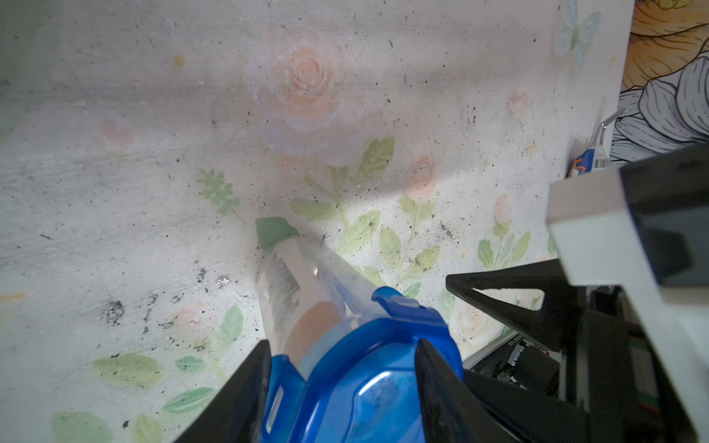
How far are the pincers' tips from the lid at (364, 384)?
1.2cm
